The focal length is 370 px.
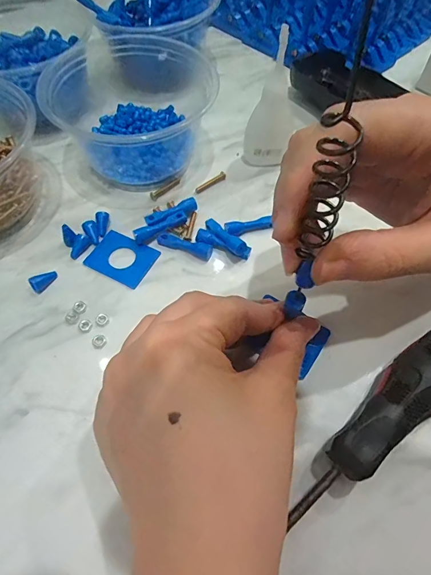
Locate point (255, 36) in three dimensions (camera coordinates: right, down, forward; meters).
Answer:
(0.040, -0.255, 0.372)

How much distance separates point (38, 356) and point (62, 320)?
0.079 feet

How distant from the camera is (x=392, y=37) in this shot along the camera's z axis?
0.357 m

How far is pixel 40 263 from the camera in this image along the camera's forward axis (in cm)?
23.9

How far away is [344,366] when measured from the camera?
0.205m

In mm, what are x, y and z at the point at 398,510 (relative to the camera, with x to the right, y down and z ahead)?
(85, 104, 171)

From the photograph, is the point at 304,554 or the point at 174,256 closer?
the point at 304,554

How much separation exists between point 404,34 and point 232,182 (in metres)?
0.259

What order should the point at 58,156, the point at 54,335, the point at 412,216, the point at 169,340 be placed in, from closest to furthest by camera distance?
the point at 169,340 → the point at 412,216 → the point at 54,335 → the point at 58,156

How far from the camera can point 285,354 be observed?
16.6 cm

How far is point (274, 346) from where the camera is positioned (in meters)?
0.168

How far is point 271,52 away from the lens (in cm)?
36.6

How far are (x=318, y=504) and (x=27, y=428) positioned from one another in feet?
0.485

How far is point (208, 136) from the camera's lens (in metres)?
0.304

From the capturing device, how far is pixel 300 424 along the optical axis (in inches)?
7.47

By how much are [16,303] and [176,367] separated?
0.148 metres

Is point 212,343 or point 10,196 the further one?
point 10,196

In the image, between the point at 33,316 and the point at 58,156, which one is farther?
the point at 58,156

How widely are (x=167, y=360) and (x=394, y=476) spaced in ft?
0.437

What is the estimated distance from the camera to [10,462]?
178mm

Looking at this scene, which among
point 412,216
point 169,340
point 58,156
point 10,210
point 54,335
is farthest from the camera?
point 58,156

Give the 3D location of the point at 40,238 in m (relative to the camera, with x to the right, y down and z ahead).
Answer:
(-0.120, -0.034, 0.250)

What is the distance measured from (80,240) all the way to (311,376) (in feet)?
0.554
